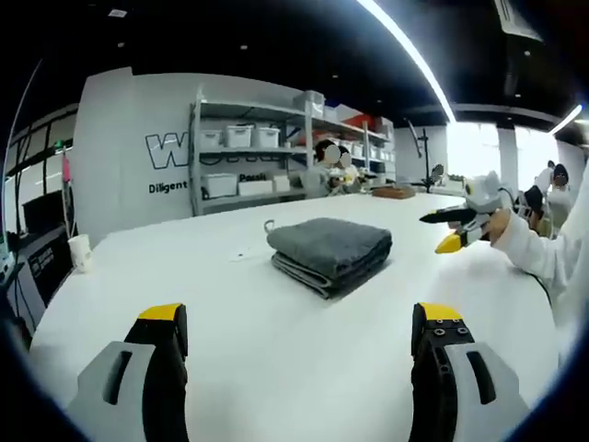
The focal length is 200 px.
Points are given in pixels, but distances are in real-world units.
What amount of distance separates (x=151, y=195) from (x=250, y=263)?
7.726ft

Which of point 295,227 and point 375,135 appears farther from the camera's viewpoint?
point 375,135

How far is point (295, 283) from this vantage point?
0.958ft

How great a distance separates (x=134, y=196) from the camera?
5.743 ft

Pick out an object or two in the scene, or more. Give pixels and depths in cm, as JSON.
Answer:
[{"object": "folded towel", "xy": [329, 254], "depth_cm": 25.7}]

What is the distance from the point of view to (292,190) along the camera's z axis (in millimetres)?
2616

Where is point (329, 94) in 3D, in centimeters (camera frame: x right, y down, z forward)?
(62.0, -257.5, 335.6)

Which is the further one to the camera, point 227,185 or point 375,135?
point 375,135

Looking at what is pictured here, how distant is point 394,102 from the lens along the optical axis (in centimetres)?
361.3

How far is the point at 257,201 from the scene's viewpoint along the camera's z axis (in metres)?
2.829

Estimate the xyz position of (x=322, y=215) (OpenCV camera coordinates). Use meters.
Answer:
(0.096, -0.023, 0.780)

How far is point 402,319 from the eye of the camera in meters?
0.185

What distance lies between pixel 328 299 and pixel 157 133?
2680mm

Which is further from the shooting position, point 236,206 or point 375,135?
point 375,135

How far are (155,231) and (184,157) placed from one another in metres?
1.943

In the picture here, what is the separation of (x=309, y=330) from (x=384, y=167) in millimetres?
5260

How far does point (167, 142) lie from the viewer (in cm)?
192.6

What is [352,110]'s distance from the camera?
4127 mm
